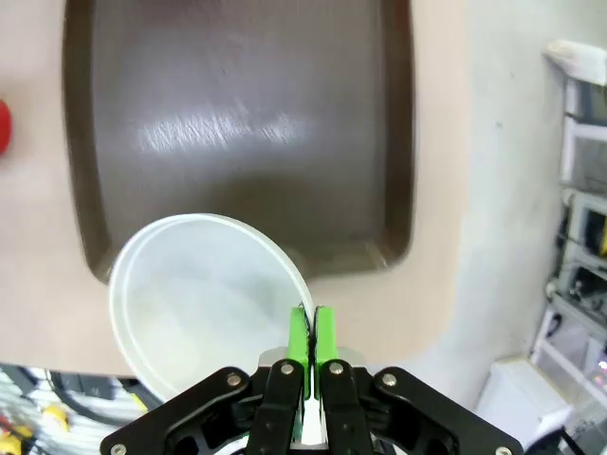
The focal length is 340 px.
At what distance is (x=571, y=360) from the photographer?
1775 mm

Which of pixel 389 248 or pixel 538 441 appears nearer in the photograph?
pixel 389 248

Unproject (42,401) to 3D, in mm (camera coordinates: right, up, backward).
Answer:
(-543, -340, -490)

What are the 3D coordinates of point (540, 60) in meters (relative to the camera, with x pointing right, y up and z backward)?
(1.027, 0.775, -1.135)

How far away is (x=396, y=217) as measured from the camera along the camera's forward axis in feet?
0.979

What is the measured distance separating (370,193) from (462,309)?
1387mm

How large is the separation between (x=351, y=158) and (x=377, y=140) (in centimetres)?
2.9

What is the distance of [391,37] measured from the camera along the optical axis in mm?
254

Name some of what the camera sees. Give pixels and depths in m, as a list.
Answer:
- small round white bowl (189, 285): 0.175 m
- large dark brown plastic tray (237, 95): 0.257 m

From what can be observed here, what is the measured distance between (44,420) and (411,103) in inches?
34.12

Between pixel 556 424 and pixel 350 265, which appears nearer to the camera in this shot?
pixel 350 265

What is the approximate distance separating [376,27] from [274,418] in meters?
0.292

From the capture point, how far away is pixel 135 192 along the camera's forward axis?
0.884 ft

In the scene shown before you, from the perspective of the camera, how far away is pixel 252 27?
24.0cm

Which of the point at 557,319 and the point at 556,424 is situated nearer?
the point at 556,424

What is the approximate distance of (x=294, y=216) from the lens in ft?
0.972

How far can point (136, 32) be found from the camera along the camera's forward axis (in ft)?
0.738

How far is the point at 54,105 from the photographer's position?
23.4 centimetres
